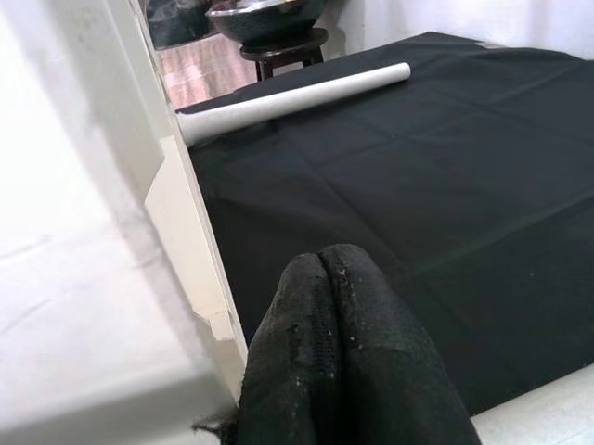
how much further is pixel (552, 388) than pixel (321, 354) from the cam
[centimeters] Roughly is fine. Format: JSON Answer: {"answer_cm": 16}
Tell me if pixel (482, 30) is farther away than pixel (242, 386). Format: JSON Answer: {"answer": true}
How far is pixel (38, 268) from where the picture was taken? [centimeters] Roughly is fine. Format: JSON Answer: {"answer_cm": 6}
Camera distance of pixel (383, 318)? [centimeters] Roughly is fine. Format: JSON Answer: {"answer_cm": 7}
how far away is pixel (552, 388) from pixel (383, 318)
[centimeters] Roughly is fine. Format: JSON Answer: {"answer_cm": 22}
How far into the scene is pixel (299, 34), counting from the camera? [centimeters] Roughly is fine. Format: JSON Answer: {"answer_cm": 109}
